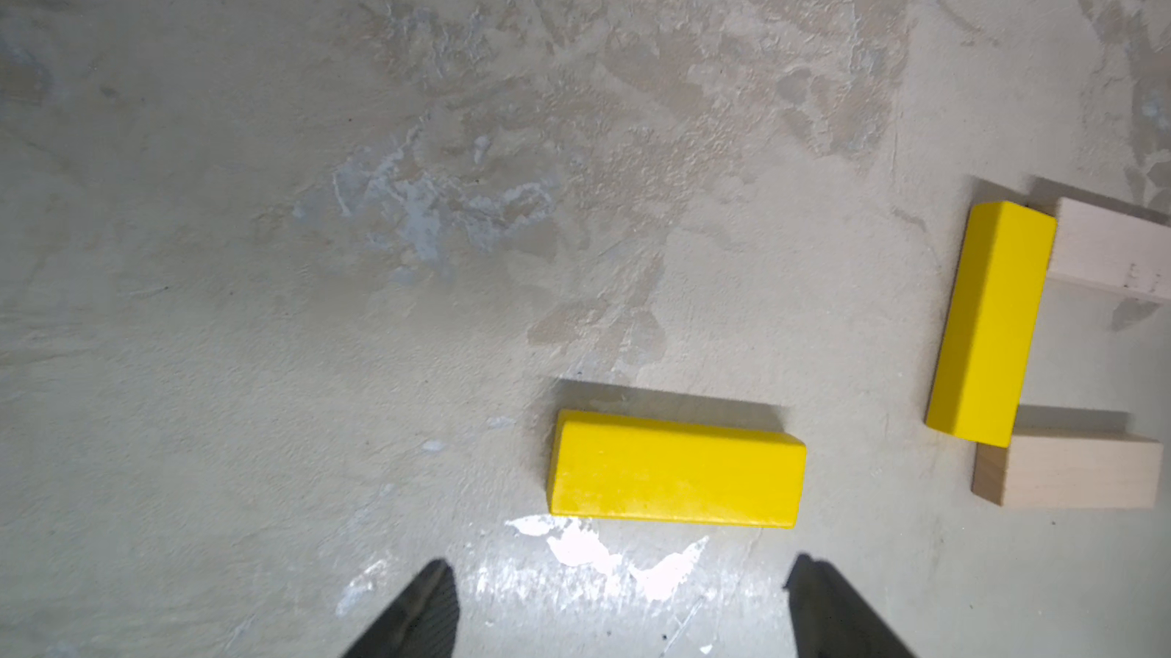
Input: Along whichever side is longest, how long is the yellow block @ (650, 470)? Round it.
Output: 0.09 m
